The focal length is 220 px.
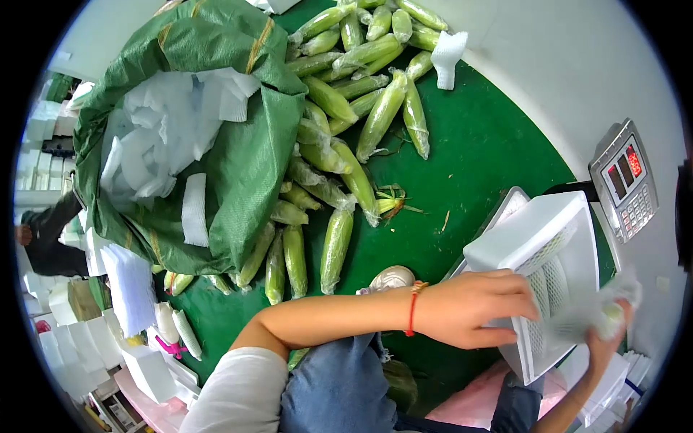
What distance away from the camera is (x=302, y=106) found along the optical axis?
1.109ft

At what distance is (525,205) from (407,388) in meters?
0.528

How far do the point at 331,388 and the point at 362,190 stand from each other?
427 millimetres

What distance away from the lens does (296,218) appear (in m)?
0.508

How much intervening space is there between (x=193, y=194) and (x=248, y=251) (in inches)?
9.59

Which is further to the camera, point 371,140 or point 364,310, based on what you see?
point 371,140

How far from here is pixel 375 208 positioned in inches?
21.15

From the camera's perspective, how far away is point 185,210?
0.461 m

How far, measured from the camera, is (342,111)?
18.23 inches

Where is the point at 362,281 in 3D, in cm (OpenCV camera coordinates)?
(2.3, 17.2, 57.0)

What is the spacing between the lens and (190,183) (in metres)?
0.490

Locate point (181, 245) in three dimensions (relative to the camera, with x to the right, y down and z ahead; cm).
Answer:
(-43.1, 7.3, 43.0)

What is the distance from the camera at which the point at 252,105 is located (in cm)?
43.5

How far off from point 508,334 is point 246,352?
0.270m

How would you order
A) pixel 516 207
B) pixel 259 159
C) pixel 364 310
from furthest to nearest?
1. pixel 516 207
2. pixel 259 159
3. pixel 364 310

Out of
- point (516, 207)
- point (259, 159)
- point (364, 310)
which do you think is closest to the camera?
point (364, 310)

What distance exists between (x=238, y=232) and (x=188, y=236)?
0.197 m

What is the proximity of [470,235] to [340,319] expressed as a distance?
46.2cm

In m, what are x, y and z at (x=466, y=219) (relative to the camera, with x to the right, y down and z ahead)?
(0.299, 0.009, 0.540)

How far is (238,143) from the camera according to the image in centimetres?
46.6

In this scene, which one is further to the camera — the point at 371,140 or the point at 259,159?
the point at 371,140

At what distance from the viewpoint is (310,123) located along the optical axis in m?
0.430
